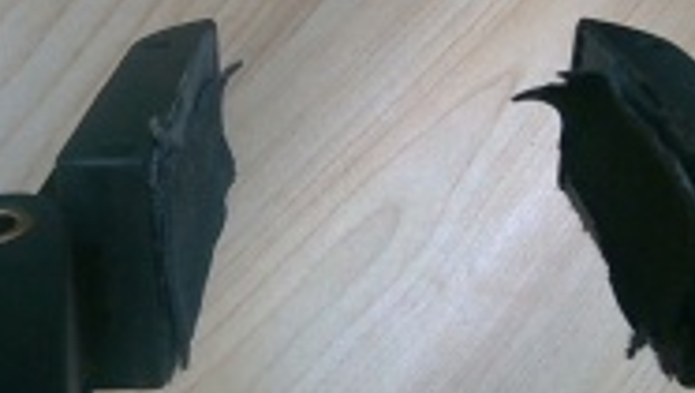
[request] Work out how far pixel <655, 334> is from the camera's viewpoint.
[reply] Around 9.0 centimeters.
[request] Give the depth of pixel <293, 147> relative to the camera.
[reply] Around 19.8 centimeters.
[request] For pixel <435, 245> and pixel <110, 263>, how much farther from the camera is the first?
[reply] Around 12.2 centimeters.
[request] Estimate how far from the lens pixel <248, 222> is.
[reply] Around 19.5 centimeters.
